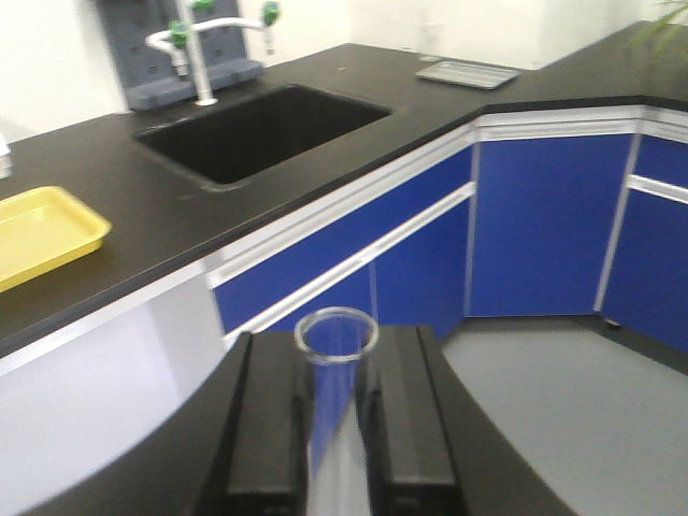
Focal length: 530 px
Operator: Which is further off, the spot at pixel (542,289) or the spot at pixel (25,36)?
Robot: Looks like the spot at pixel (542,289).
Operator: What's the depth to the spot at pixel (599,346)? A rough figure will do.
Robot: Around 1.6 metres.
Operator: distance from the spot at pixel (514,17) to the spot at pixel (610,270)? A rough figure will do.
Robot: Around 0.7 metres.
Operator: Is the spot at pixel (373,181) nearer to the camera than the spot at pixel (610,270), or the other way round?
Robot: The spot at pixel (373,181), it seems.
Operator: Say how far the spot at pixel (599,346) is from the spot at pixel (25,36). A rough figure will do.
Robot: Approximately 1.7 metres.
